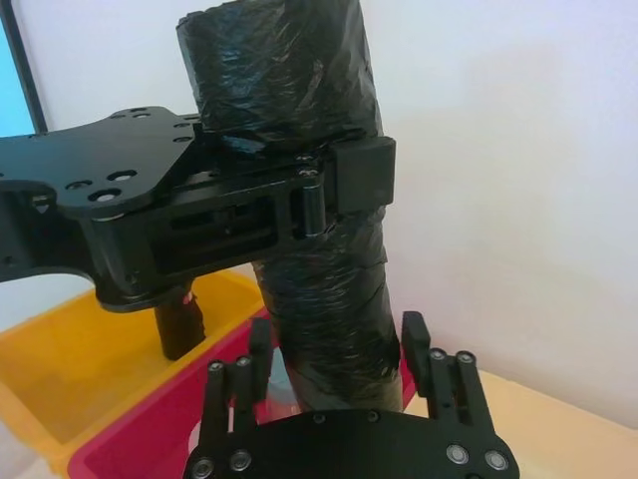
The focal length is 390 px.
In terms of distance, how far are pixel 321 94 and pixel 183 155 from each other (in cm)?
3.7

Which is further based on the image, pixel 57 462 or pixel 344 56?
pixel 57 462

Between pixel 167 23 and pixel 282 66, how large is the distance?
44.8 centimetres

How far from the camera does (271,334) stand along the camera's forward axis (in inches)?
6.40

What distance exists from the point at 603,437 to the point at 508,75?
0.291m

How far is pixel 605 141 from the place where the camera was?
0.883 feet

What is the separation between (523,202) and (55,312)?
0.461 meters

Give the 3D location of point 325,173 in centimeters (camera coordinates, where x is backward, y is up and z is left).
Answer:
(-9.9, 1.7, -0.1)

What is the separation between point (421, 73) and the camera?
1.064ft

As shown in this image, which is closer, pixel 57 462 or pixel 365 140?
pixel 365 140

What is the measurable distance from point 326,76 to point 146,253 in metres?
0.058

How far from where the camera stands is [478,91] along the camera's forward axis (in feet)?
0.999

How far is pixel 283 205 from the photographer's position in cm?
9.3

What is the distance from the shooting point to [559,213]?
305mm

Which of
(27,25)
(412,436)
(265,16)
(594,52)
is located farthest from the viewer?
(27,25)

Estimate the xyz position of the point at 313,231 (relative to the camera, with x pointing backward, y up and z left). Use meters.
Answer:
(-0.100, 0.002, 0.002)

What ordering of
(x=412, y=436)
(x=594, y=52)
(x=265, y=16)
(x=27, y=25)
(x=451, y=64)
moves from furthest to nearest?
(x=27, y=25) → (x=451, y=64) → (x=594, y=52) → (x=412, y=436) → (x=265, y=16)

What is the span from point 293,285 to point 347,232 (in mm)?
24

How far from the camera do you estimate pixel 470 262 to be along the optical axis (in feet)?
1.205

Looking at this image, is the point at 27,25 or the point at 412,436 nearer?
the point at 412,436

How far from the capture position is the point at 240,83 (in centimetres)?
9.2

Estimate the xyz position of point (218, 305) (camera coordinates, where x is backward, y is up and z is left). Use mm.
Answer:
(-496, -84, 129)

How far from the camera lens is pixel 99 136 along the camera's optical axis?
109 mm
